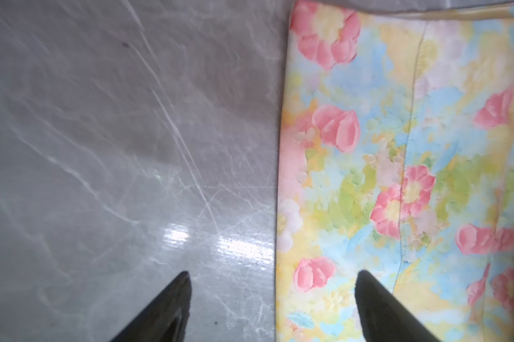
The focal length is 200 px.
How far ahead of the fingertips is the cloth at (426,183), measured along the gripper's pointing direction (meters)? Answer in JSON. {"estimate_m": 0.088}
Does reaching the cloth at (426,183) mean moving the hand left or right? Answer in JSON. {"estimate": "right"}
